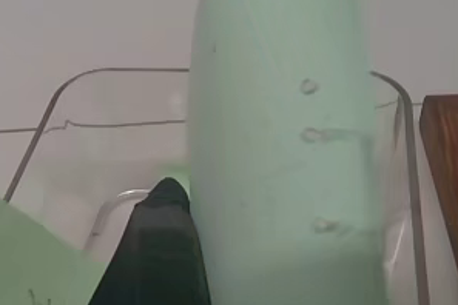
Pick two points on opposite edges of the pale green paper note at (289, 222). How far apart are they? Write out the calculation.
Actual size ≈ 1.9 cm
Edges: (199, 229), (379, 217)
Size in pixels = sqrt((379 - 199)^2 + (229 - 217)^2) = 180 px
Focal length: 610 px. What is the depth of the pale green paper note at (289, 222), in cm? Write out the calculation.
Depth = focal length * actual size / size in pixels = 610 * 1.9 / 180 = 6.4 cm
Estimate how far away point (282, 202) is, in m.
0.060
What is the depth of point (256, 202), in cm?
6.1
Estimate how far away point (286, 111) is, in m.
0.063
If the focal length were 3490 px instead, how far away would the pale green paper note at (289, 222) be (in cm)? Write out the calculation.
Depth = focal length * actual size / size in pixels = 3490 * 1.9 / 180 = 36.8 cm
